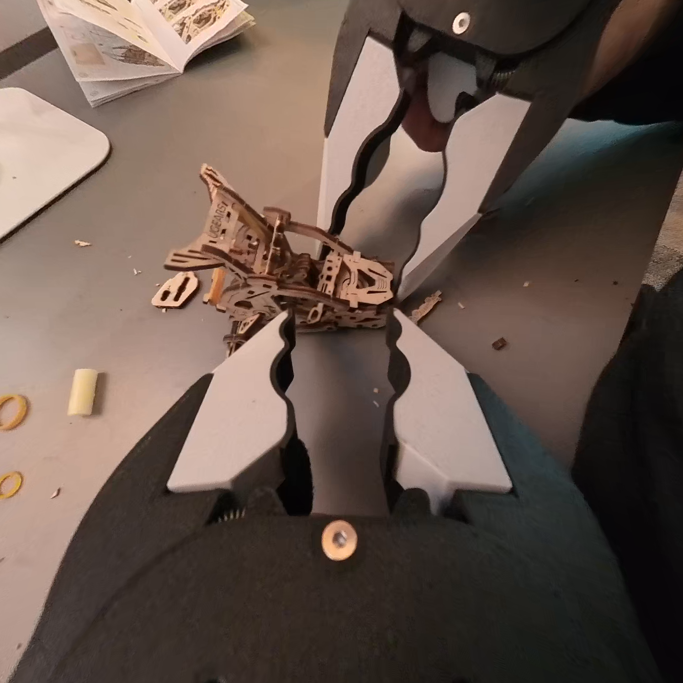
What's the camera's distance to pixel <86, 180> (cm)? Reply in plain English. Pixel <86, 180> sits about 23.1 cm away.
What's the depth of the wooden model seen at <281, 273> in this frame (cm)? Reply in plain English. The camera is 14.5 cm from the wooden model seen at <281, 273>.
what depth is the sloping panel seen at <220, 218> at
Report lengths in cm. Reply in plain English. Its depth is about 12.6 cm.
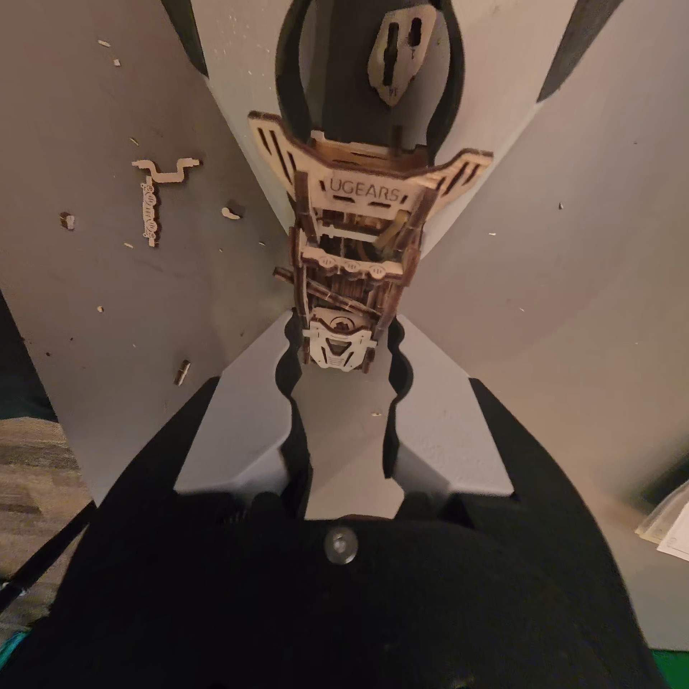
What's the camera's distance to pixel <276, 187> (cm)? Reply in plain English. Pixel <276, 187> sits about 9.8 cm away.
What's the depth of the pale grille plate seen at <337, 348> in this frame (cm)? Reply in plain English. The camera is 14.6 cm from the pale grille plate seen at <337, 348>.
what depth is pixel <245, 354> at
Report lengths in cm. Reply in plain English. Its depth is about 10.2 cm.
